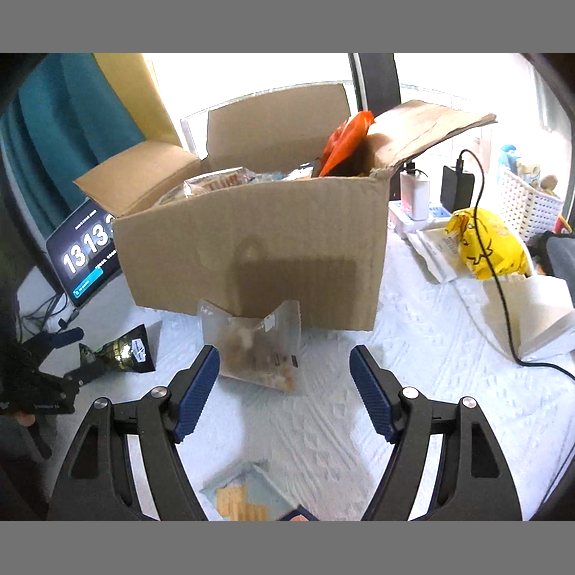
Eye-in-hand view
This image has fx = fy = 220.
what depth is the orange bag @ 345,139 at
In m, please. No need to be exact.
Approximately 0.18 metres

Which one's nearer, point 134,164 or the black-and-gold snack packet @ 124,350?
The black-and-gold snack packet @ 124,350

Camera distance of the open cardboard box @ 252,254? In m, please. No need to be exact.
Approximately 0.16 metres

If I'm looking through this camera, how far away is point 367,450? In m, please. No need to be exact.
Approximately 0.12 metres

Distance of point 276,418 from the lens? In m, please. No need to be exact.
Approximately 0.15 metres

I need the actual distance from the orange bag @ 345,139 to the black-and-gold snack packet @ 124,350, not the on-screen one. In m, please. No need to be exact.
Approximately 0.32 metres

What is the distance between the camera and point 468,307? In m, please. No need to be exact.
Approximately 0.17 metres

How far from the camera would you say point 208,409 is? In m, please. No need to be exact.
Approximately 0.16 metres

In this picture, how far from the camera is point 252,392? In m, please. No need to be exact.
Approximately 0.17 metres

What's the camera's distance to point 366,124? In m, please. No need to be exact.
Approximately 0.16 metres

